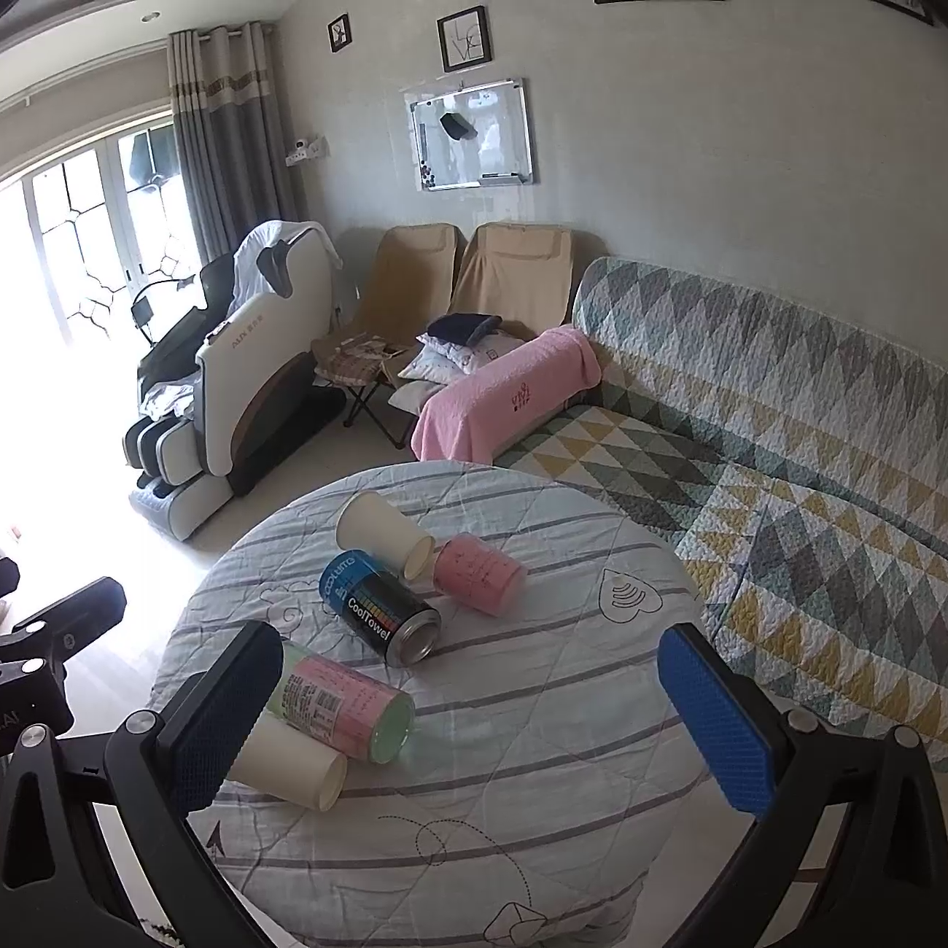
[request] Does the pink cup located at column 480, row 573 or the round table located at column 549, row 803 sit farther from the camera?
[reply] the pink cup
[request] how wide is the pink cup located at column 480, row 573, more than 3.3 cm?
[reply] yep
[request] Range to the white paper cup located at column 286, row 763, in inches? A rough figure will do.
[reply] around 11 in
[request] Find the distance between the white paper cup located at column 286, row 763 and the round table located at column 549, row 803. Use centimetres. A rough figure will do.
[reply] around 20 cm
